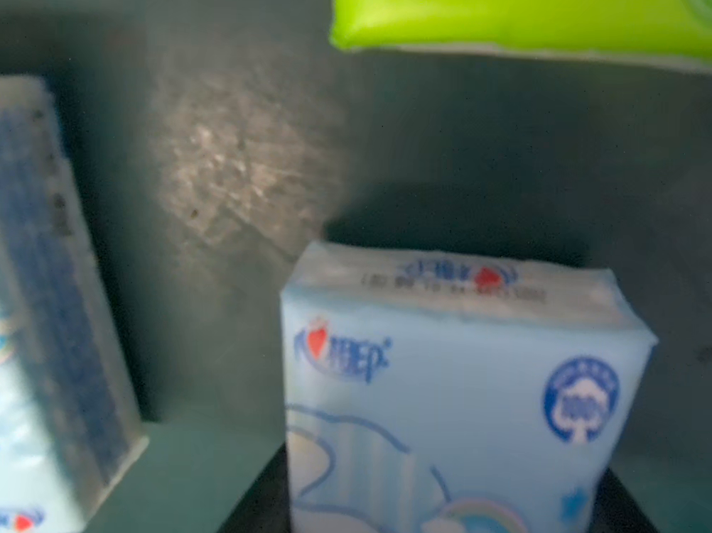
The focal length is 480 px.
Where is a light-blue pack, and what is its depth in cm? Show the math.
Position in the image: (440, 497)
Edges: (288, 445), (614, 445)
Size in pixels = 614 - 288 = 326 px
True size ≈ 4.7 cm
Depth = focal length * true size / size in pixels = 480 * 4.7 / 326 = 6.9 cm
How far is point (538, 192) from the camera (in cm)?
8.5
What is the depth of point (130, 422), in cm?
9.5
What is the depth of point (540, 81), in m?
0.08
